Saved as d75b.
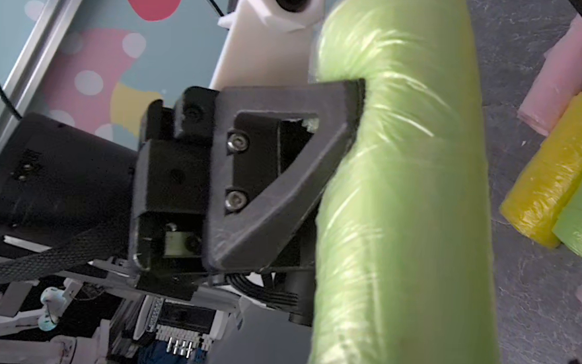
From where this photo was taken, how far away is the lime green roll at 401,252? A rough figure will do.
Roughly 9 centimetres
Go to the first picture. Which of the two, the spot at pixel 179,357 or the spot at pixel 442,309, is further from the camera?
The spot at pixel 179,357
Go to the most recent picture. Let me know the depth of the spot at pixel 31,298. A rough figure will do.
Roughly 114 centimetres
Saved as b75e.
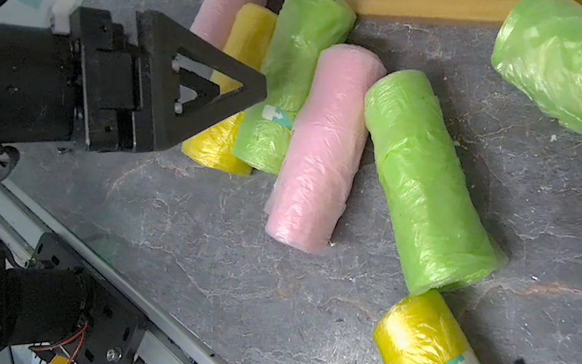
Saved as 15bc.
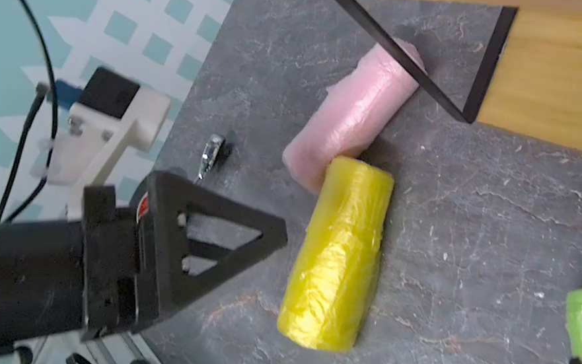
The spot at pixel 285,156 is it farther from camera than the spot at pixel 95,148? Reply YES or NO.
YES
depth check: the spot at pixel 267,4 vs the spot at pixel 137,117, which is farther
The spot at pixel 267,4
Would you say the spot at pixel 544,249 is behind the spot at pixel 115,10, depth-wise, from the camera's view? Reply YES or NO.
NO
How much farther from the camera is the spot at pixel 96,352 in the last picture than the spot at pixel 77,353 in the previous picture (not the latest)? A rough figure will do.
10 centimetres
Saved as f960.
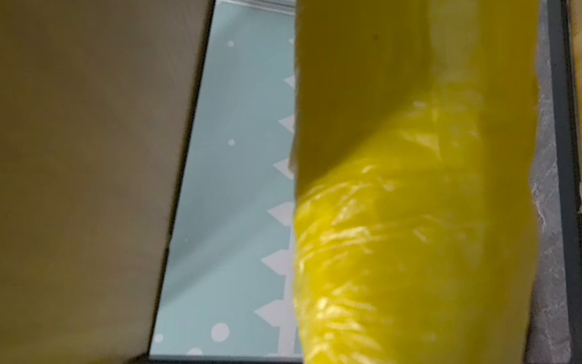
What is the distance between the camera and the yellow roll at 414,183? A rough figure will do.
Roughly 7 centimetres
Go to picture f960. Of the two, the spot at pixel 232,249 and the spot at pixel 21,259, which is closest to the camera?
The spot at pixel 21,259
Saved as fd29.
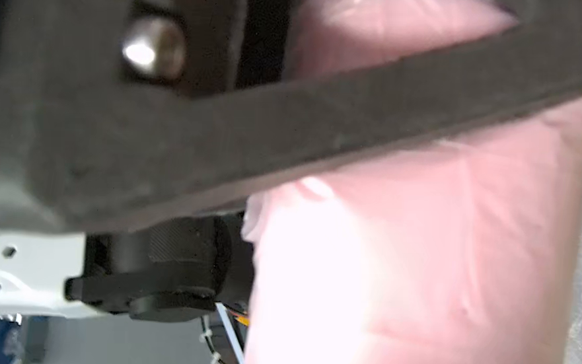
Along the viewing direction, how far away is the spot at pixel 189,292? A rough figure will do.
Roughly 30 centimetres
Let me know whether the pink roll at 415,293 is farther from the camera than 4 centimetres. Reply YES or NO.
YES
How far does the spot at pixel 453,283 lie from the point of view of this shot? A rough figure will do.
Roughly 6 centimetres
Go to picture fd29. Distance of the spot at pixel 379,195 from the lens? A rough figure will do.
Roughly 7 centimetres
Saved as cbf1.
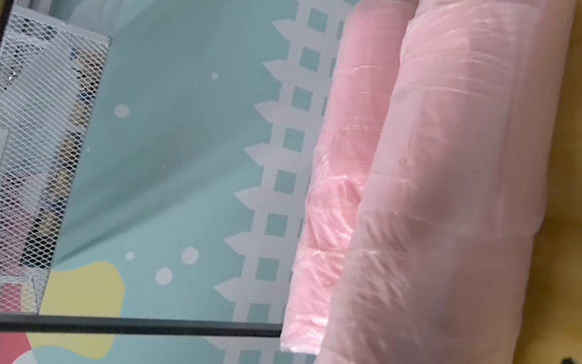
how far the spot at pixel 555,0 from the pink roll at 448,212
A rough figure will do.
Roughly 7 centimetres
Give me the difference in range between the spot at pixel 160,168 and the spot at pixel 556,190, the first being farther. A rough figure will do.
Roughly 50 centimetres
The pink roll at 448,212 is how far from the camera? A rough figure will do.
Roughly 12 centimetres
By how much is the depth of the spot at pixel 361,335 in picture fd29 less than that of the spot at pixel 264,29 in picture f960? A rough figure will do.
61 centimetres
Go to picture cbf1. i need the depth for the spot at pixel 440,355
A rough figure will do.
Roughly 11 centimetres
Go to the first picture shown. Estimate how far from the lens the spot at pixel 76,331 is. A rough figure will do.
Roughly 136 centimetres
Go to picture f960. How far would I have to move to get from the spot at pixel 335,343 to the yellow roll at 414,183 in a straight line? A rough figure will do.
Roughly 3 centimetres
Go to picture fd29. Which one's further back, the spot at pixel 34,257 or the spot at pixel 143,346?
The spot at pixel 143,346
